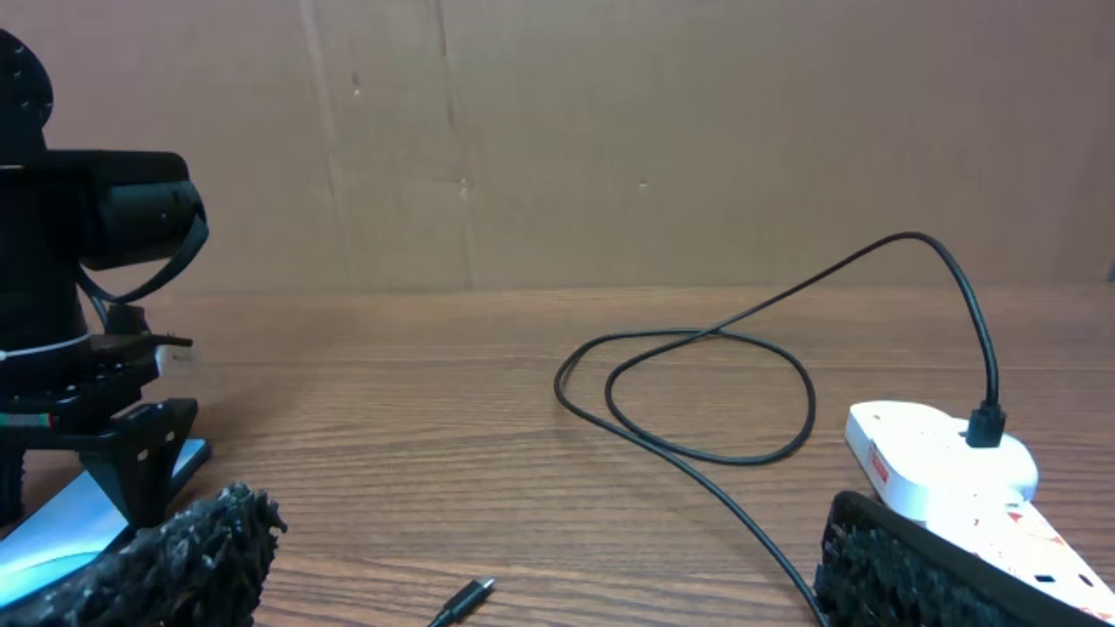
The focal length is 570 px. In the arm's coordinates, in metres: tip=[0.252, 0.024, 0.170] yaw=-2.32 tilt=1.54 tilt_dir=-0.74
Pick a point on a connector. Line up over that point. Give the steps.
Connector: pixel (988, 417)
Spot straight below the gripper: below the image
Error right in the image ≈ 0.207 m
Error up in the image ≈ 0.157 m
Image right, in the arm's axes = (cos(yaw), sin(yaw)) = (cos(-2.32), sin(-2.32)) = (-0.681, -0.732)
Image up, in the arm's axes = (-sin(yaw), cos(yaw)) = (0.732, -0.681)
Move = error right × image right + error up × image up = 0.207 × (-0.681, -0.732) + 0.157 × (0.732, -0.681) = (-0.026, -0.258) m
New position = tip + move = (0.252, 0.024) + (-0.026, -0.258) = (0.226, -0.234) m
Distance to move = √((-0.026)² + (-0.258)²) = 0.259 m
Lined up already (within 0.02 m)? 0.259 ≥ 0.02, so no
